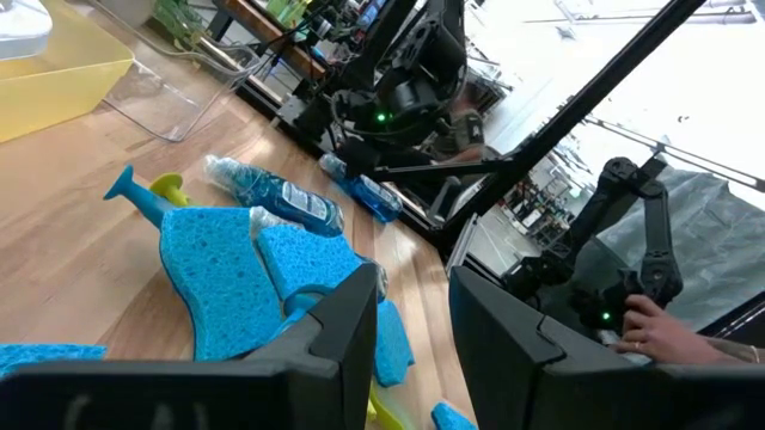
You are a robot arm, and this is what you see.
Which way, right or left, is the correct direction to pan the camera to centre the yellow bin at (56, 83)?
left
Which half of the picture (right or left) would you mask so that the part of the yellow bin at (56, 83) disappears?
left
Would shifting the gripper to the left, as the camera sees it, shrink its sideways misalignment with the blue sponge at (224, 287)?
yes
